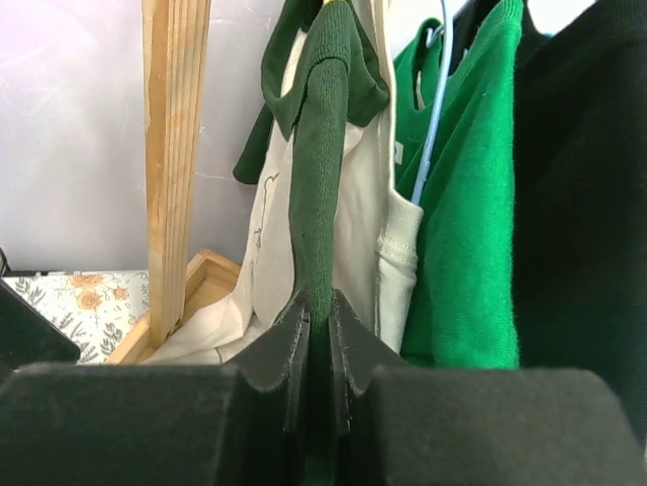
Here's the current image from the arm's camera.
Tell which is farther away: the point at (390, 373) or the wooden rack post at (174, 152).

The wooden rack post at (174, 152) is further away.

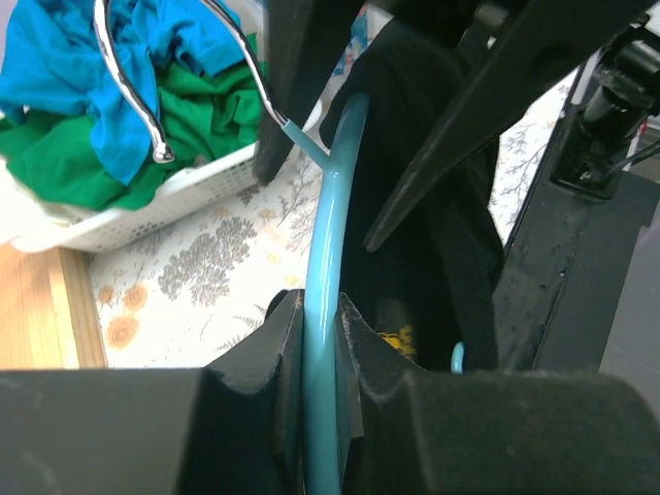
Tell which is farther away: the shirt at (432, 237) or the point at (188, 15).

The point at (188, 15) is further away.

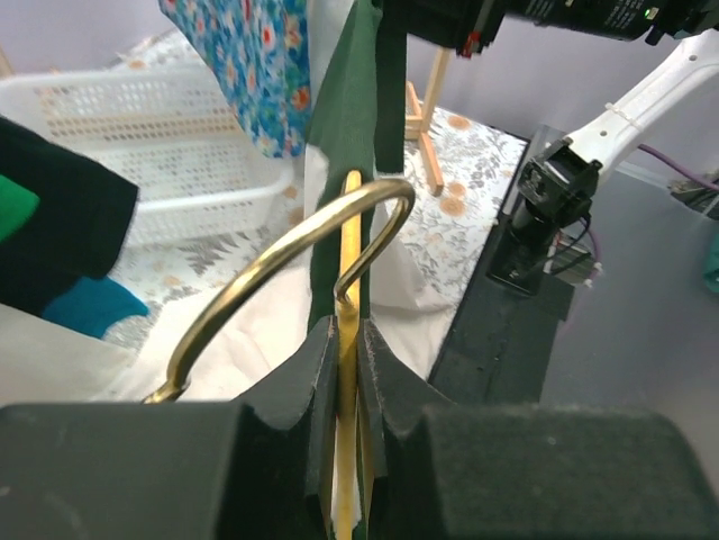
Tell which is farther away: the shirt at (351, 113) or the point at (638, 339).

The point at (638, 339) is further away.

